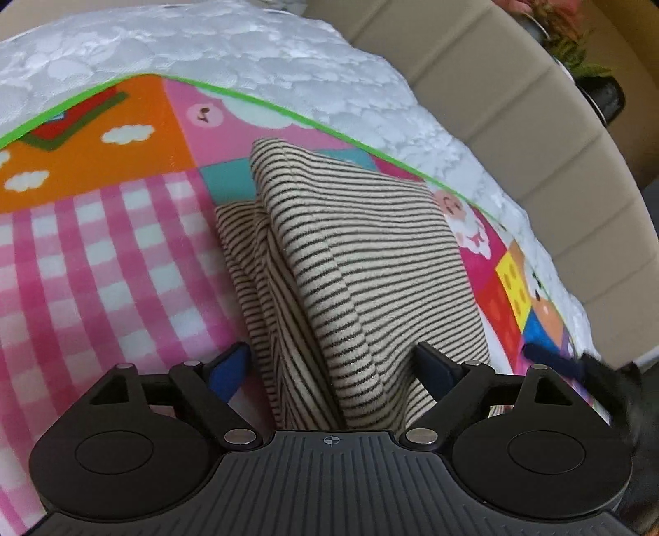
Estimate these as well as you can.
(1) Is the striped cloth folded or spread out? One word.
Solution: Folded
(2) In this image, is point [444, 271] over 0.2 meters away from the camera? Yes or no?
Solution: No
(3) What's the depth to the bright patchwork play mat at pixel [103, 256]?
Solution: 0.130 meters
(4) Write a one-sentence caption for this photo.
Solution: A gripper reaches toward striped fabric lying on a colourful mat.
(5) What's the z-distance of point [113, 82] from the camera?
Solution: 0.168 meters
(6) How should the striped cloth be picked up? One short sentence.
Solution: Grip all its layers together and lift gently so that it stays neat.
